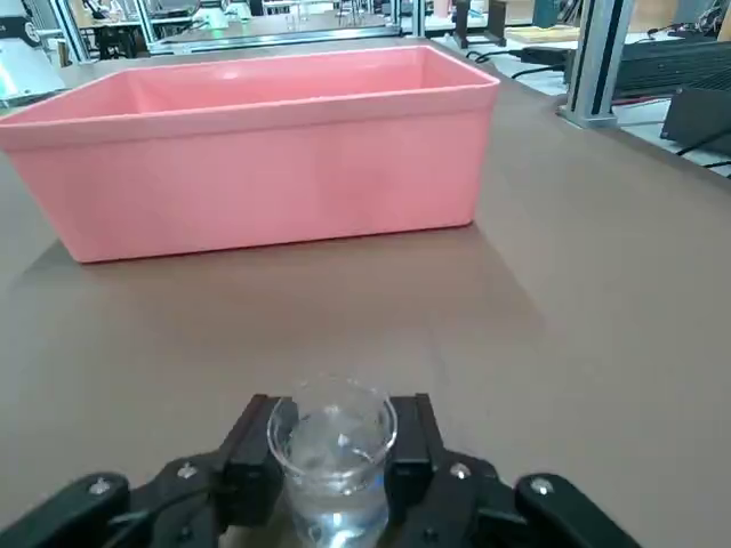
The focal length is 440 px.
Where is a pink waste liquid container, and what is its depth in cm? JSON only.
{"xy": [262, 170], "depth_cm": 28.9}
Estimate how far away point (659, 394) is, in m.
0.193
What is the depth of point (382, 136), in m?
0.283
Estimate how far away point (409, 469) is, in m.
0.110
